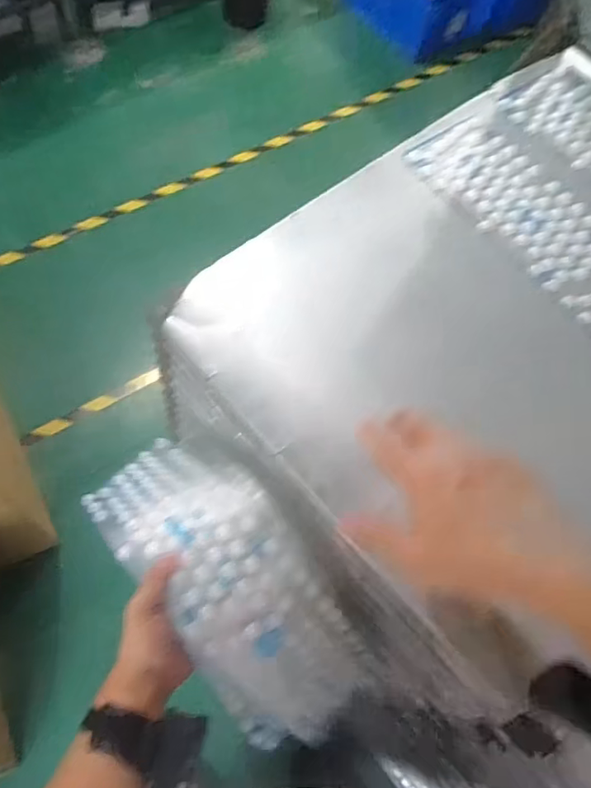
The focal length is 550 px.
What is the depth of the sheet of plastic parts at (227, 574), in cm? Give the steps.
Endpoints: (139, 454), (337, 721)
Physical span ≈ 32.2 cm
Span in pixels = √((337 − 139)² + (721 − 454)²) = 332 px
Depth = focal length × physical span ÷ span in pixels = 550 × 32.2 ÷ 332 = 53.3 cm
